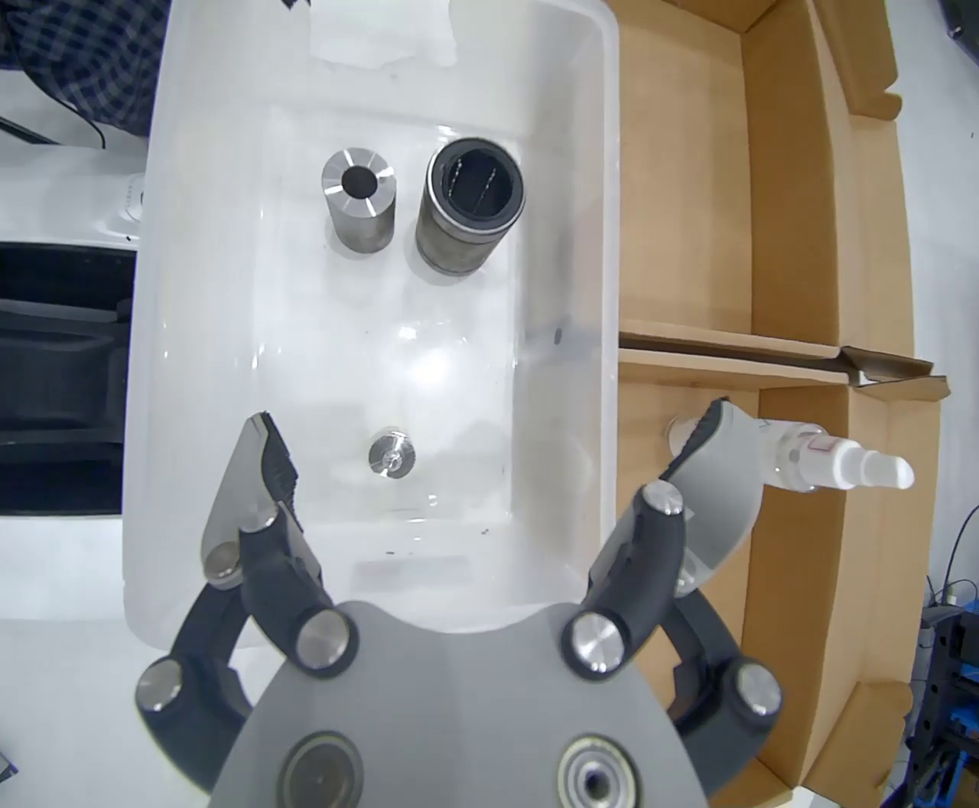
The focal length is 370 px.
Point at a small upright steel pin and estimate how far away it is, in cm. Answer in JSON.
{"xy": [390, 454], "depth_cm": 19.5}
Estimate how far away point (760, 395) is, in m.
0.303
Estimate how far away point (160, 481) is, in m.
0.138
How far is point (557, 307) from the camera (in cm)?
21.2
